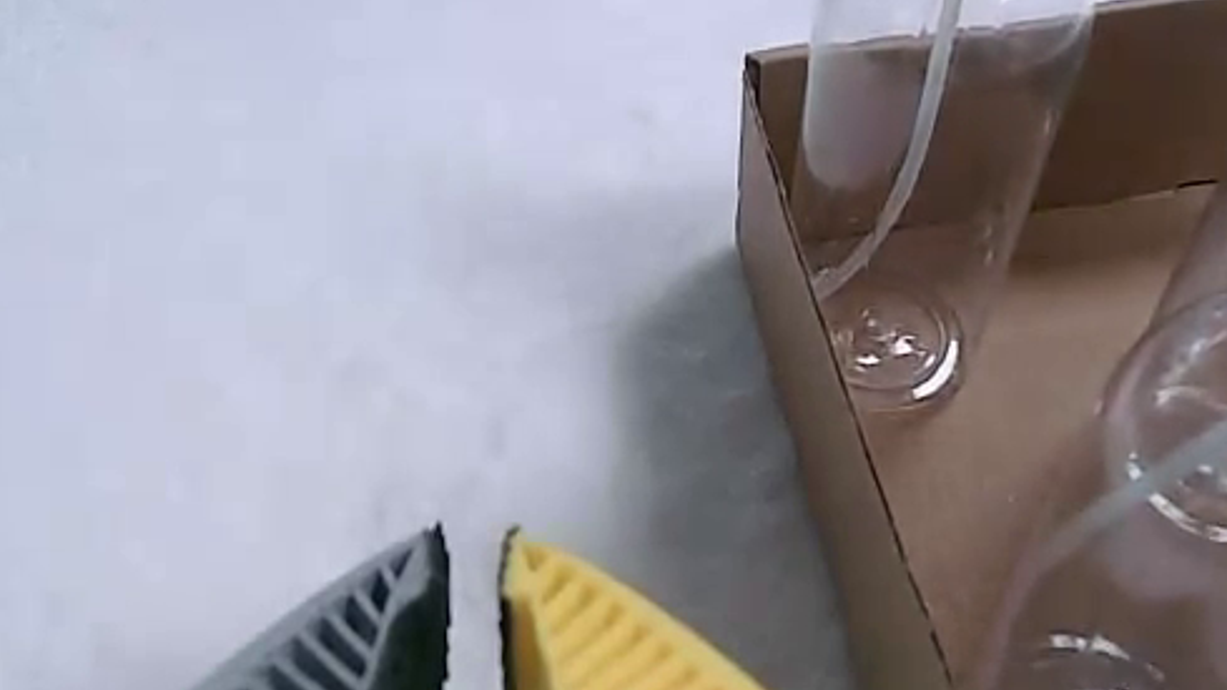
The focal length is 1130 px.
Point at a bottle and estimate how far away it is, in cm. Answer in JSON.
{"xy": [954, 8], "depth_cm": 16.7}
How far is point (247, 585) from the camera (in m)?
0.221
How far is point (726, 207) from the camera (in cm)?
26.7
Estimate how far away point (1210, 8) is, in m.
0.217
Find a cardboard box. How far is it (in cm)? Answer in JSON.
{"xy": [919, 498], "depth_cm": 21.3}
